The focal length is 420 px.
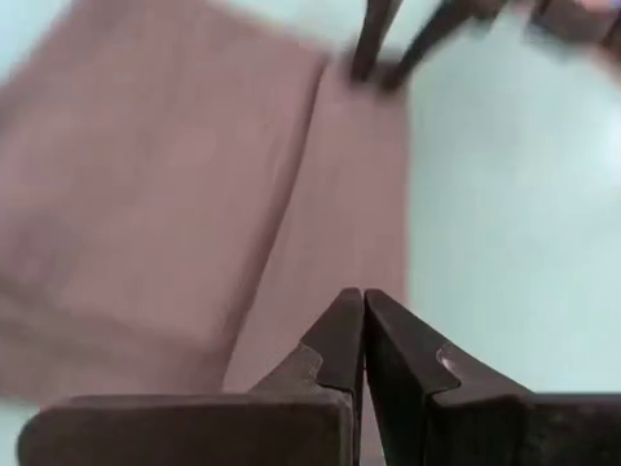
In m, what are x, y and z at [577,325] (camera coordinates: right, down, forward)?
(0.176, 0.061, 0.267)

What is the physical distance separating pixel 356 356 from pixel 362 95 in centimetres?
24.0

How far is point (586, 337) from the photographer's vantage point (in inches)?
10.40

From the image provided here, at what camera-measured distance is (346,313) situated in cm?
8.8

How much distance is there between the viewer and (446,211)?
286 mm

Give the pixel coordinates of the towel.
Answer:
[164, 221]

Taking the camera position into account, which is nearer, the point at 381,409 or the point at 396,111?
the point at 381,409

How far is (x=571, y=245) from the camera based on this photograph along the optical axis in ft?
0.99

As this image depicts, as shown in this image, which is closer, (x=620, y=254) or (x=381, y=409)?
(x=381, y=409)

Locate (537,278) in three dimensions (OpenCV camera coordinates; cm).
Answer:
(15.5, 3.1, 27.9)

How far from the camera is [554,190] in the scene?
12.87 inches

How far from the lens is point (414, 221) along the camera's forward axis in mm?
272

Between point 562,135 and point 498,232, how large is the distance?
0.478 ft

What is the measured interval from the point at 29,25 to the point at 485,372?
0.31m

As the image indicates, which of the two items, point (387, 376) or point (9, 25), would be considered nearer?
point (387, 376)

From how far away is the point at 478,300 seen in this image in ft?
0.85

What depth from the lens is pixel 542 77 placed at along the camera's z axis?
40.1 cm

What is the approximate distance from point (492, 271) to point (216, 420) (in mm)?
269
